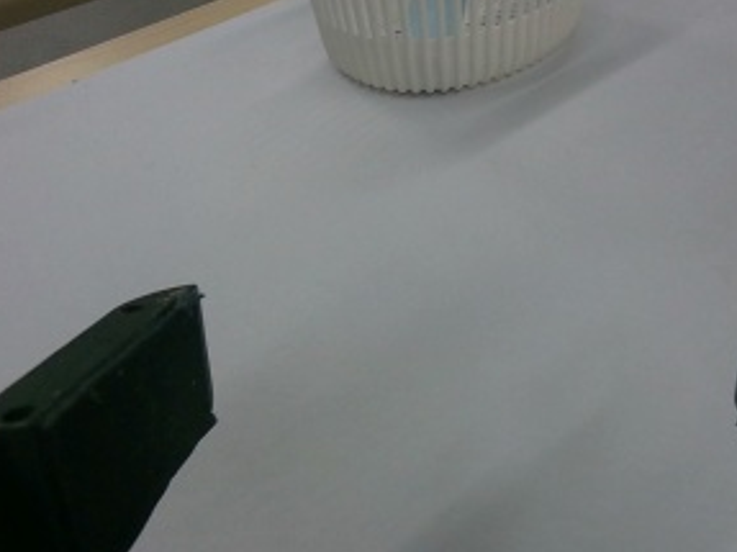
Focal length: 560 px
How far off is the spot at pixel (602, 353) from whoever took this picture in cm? 17.2 cm
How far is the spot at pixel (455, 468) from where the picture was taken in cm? 15.6 cm
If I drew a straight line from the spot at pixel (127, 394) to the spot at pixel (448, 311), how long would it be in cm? 13.1 cm
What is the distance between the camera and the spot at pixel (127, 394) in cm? 7.6 cm
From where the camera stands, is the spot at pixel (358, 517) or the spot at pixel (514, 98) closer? The spot at pixel (358, 517)
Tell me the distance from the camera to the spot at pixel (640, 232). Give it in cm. 20.3 cm
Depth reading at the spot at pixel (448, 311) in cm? 19.3 cm
